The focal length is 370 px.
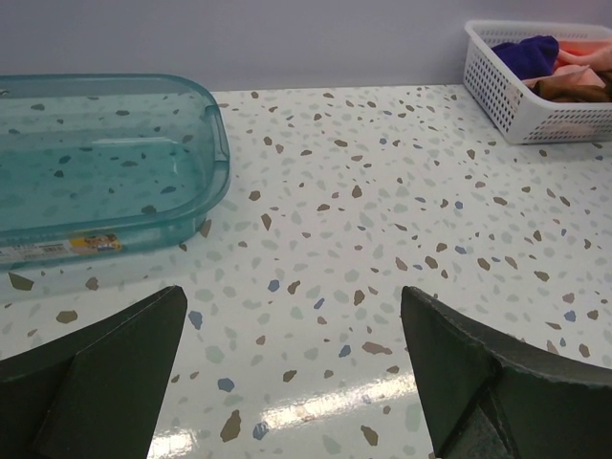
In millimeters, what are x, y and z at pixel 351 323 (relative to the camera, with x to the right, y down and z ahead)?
(42, 97, 398)

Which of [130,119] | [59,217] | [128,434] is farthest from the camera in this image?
[130,119]

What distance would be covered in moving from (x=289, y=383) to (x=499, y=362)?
30.7 centimetres

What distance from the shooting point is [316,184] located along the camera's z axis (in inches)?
20.37

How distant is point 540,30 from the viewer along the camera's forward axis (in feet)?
2.333

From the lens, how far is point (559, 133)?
61.9cm

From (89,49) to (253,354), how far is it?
51.7cm

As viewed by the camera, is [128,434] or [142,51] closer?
[128,434]

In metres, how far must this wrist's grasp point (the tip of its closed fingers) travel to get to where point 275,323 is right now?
0.251

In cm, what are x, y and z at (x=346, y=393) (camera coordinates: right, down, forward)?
(3.3, 15.3, 35.4)

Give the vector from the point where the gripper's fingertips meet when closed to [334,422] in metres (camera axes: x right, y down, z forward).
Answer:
(0.028, 0.148, 0.189)

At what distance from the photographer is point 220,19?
567 millimetres

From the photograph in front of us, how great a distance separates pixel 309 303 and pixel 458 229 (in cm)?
23.6

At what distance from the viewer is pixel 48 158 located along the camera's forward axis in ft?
1.577

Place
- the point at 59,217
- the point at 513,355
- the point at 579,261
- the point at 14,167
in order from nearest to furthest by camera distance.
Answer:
the point at 513,355 → the point at 59,217 → the point at 14,167 → the point at 579,261

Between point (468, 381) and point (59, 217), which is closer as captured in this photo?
point (468, 381)

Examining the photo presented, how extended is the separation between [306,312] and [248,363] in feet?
0.264

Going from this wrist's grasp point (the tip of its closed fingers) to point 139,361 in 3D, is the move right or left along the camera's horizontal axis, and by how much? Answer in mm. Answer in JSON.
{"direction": "left", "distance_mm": 42}

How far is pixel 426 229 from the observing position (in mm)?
494

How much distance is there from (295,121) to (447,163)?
24.8cm

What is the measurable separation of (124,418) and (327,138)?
527 millimetres

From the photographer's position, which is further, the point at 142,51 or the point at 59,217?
the point at 142,51

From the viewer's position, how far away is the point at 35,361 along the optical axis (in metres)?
0.076

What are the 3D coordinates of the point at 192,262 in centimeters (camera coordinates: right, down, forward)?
(-13.4, 3.3, 41.8)

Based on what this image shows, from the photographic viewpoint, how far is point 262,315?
390mm

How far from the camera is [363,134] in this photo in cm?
60.0

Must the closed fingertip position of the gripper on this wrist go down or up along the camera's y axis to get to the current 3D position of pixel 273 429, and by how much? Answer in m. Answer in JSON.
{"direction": "down", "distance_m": 0.149}
